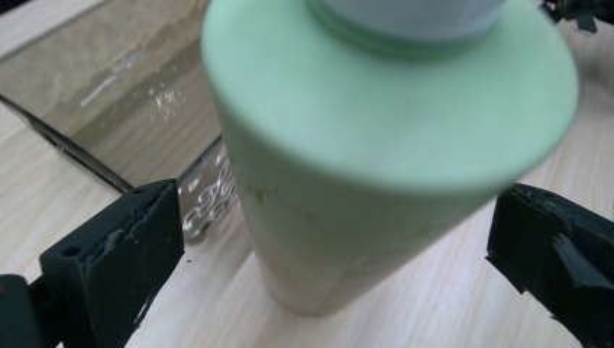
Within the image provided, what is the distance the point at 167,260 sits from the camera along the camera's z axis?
3.20 inches

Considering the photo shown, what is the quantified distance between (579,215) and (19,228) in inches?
12.10

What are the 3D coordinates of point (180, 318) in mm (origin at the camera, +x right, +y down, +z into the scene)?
(-80, 93, 200)

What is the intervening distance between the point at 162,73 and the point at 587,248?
1.073 feet

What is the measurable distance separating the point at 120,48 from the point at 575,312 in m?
0.32

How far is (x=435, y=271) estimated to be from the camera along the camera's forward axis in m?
0.23

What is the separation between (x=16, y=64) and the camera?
0.20 metres

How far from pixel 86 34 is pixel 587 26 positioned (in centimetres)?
52.7

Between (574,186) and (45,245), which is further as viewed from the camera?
(574,186)

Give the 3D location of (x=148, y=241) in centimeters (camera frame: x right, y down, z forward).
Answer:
(-3.7, 1.6, 7.4)

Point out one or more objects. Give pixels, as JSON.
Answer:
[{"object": "bottle", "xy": [348, 180]}]

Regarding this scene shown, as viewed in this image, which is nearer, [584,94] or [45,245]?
[45,245]

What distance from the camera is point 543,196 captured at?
0.08 metres

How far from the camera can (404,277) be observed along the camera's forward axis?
0.727 feet

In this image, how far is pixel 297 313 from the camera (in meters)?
0.20

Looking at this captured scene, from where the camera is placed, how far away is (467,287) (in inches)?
8.69

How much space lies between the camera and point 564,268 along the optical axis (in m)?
0.07

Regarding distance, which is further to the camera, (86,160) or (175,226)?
(86,160)
